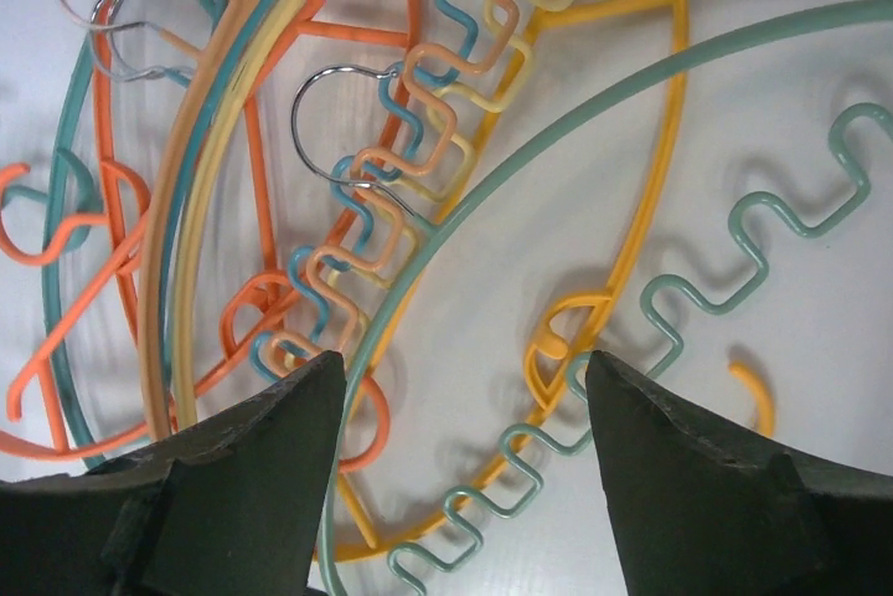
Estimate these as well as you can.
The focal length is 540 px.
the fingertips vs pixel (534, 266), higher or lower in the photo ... lower
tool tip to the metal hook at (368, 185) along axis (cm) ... 10.8
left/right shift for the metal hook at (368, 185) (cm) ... left 4.4
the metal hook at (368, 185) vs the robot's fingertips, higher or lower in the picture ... higher
